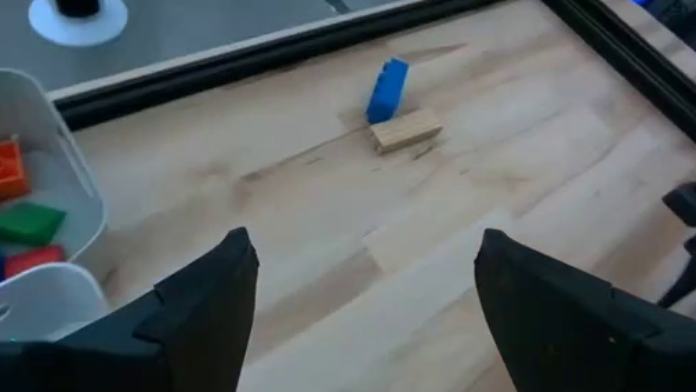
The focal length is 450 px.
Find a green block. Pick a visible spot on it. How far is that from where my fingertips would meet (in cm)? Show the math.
Where the fingertips would meet: pixel (364, 254), depth ≈ 11.0 cm
Green block: pixel (22, 225), depth ≈ 28.6 cm
Forward = object depth - fingertip depth = 28.6 - 11.0 = 17.6 cm
Right of the fingertips ≈ -20.4 cm
Down from the fingertips ≈ 1.3 cm
Total distance = √(forward² + right² + down²) = √(17.6² + (-20.4)² + 1.3²) = 27.0 cm
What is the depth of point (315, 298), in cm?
33.2
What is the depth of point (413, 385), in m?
0.316
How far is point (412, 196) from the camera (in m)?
0.403
